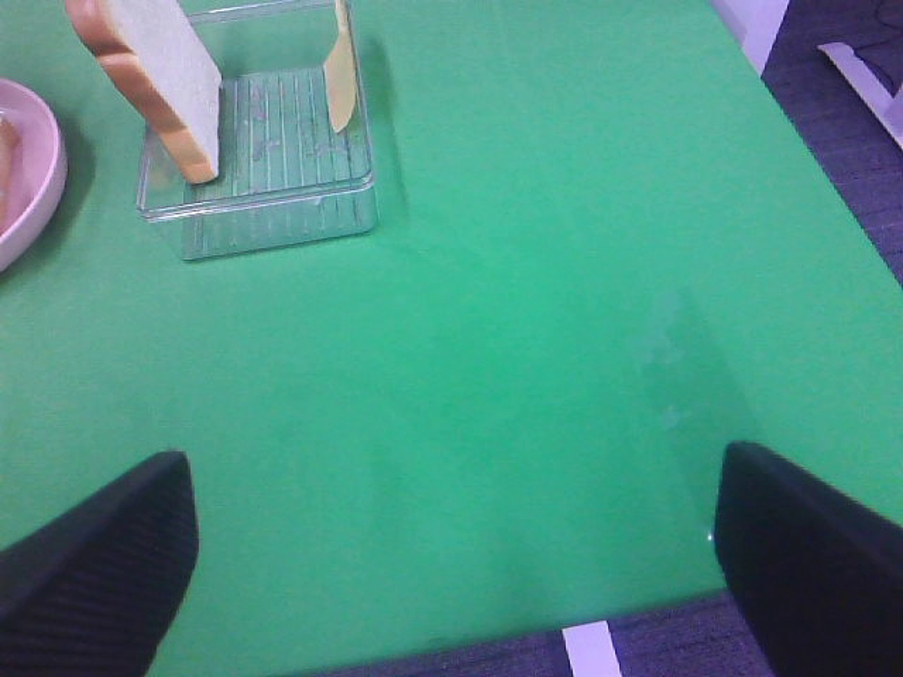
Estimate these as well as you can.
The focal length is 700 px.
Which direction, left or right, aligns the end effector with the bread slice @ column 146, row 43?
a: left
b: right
a

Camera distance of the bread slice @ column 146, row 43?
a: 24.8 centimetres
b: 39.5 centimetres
b

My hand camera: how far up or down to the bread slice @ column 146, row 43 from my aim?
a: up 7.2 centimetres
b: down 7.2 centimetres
a

